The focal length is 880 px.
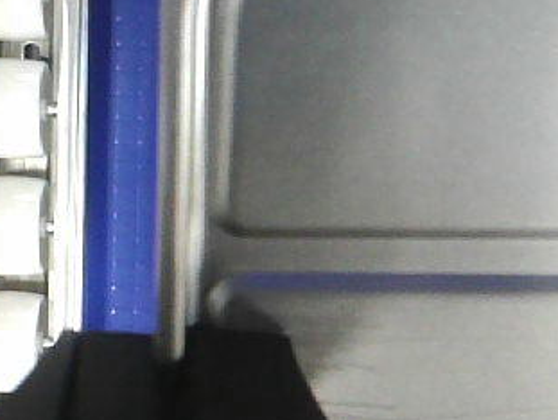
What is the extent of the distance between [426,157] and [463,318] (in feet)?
0.076

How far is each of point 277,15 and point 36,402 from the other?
0.172 ft

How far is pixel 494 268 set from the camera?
119mm

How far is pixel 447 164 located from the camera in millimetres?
115

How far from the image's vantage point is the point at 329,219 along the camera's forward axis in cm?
11.3

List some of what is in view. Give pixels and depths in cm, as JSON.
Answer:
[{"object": "tray", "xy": [463, 81], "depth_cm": 11.3}]

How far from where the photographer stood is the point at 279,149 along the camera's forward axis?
110mm

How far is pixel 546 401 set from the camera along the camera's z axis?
5.06 inches

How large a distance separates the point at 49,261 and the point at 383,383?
0.517ft

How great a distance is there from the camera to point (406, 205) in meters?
0.115

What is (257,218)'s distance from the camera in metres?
0.111

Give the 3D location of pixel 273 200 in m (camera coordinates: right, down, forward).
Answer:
(-0.001, -0.001, 0.111)

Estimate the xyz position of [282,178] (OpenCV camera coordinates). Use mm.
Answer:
(0, -4, 111)

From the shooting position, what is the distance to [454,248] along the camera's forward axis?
118 millimetres
